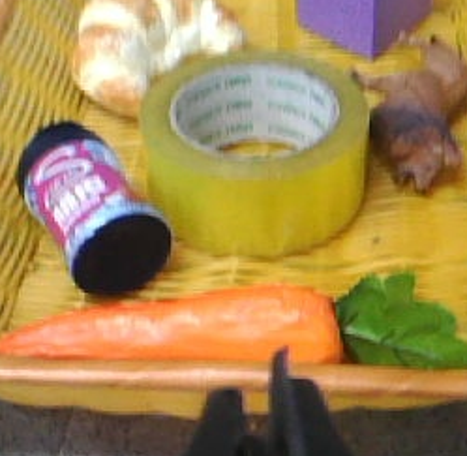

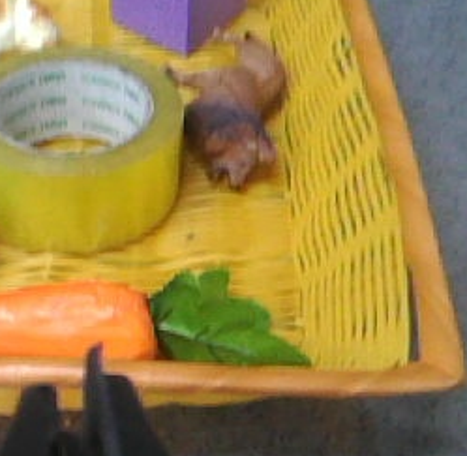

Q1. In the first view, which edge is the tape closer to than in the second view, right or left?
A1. Right.

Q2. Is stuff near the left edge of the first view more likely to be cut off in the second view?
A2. Yes.

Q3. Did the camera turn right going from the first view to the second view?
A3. Yes.

